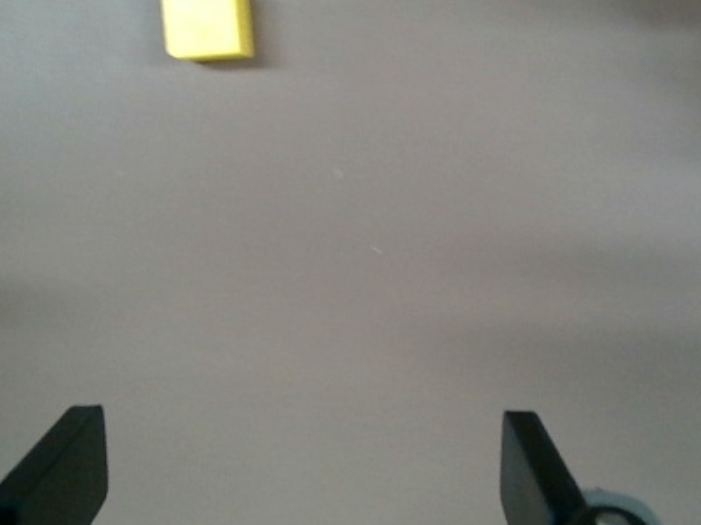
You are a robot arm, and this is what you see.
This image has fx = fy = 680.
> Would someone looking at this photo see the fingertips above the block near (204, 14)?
no
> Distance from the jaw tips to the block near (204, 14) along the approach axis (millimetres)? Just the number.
315
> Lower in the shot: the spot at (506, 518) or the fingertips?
the spot at (506, 518)
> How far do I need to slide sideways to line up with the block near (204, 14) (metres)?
0.089 left
